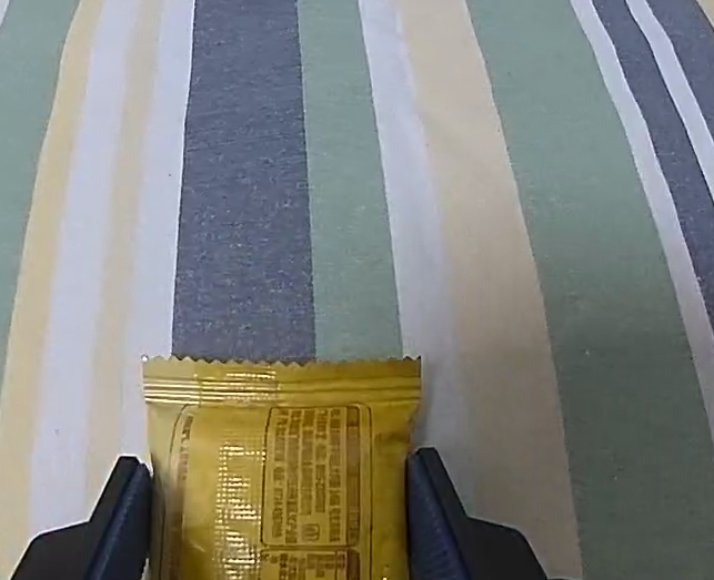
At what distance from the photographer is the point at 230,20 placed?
0.597 ft

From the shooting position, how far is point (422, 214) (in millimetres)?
150

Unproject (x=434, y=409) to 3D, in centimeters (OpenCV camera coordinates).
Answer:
(1.5, 2.3, 13.0)

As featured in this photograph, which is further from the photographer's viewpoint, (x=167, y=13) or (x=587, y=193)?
(x=167, y=13)

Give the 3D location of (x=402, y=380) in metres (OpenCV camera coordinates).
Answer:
(0.009, 0.017, 0.126)

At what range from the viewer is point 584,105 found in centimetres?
16.2

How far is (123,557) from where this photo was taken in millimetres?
94

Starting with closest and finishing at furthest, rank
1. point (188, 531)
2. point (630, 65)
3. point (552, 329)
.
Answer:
1. point (188, 531)
2. point (552, 329)
3. point (630, 65)

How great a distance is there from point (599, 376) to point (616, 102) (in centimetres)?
7.4

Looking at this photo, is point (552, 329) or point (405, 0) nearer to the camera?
point (552, 329)

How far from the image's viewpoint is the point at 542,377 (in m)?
0.132

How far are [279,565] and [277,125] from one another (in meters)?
0.103

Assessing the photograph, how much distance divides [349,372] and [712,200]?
9.8cm

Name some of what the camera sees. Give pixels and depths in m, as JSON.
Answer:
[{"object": "striped table", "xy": [501, 65], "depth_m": 0.169}, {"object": "yellow snack packet", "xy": [279, 543], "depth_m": 0.111}]

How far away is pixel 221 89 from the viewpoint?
0.170 metres

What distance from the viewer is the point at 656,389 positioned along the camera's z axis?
129 mm

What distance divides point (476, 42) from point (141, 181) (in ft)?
0.310

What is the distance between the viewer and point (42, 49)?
185 mm
